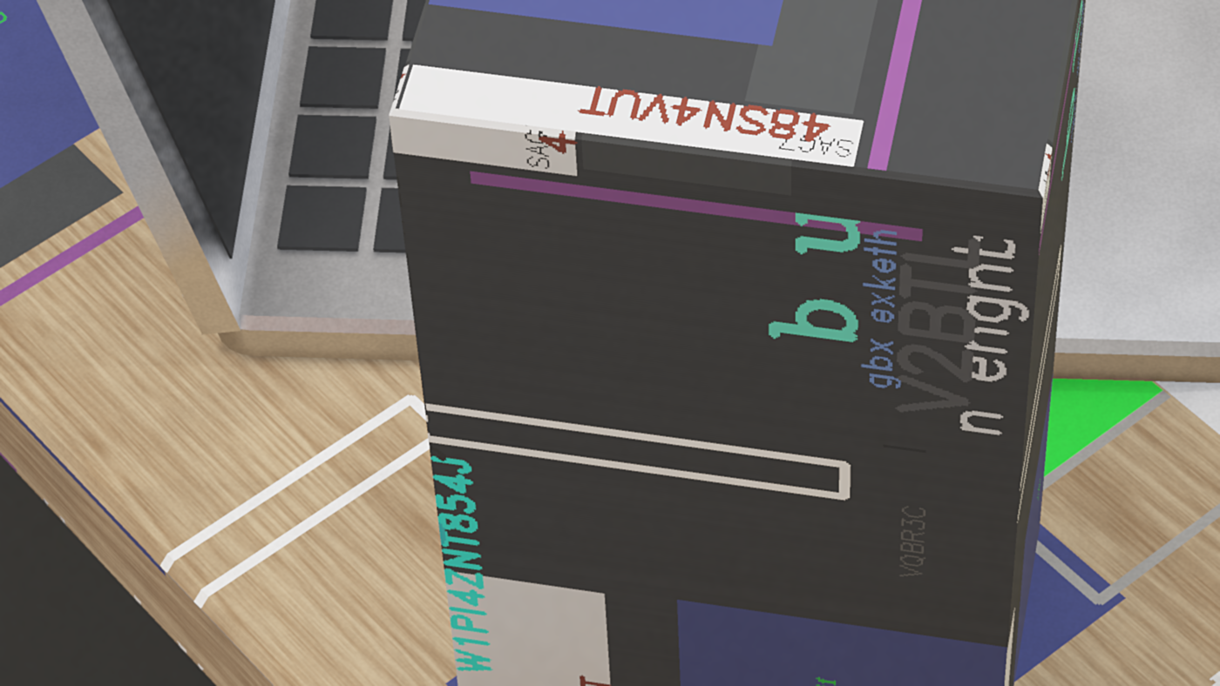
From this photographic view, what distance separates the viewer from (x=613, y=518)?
630 millimetres

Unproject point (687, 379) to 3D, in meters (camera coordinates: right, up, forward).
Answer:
(0.012, -0.006, 0.597)

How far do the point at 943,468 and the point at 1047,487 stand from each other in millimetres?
120

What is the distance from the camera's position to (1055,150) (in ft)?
1.857

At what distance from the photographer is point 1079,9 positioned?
581 mm

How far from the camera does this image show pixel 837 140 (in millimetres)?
555

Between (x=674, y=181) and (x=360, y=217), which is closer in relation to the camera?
(x=674, y=181)

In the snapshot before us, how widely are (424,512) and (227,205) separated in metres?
0.072

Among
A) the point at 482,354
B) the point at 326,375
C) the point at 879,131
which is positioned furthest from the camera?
the point at 326,375

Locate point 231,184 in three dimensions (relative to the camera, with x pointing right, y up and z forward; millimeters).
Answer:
(-74, 31, 737)

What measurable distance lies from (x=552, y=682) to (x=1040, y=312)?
0.130 m

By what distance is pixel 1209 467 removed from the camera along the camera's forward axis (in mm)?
719

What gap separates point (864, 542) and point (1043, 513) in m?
0.100

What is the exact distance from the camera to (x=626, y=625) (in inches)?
25.75

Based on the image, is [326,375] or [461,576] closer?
[461,576]

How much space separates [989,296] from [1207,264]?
0.178 m

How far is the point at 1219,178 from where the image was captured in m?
0.748

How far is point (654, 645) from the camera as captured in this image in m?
0.657

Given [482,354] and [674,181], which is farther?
[482,354]

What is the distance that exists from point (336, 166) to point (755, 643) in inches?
6.26

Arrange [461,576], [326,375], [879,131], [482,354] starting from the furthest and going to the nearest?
[326,375]
[461,576]
[482,354]
[879,131]

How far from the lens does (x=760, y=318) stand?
0.582 metres

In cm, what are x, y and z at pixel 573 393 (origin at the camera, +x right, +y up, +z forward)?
(-0.6, -0.8, 60.6)
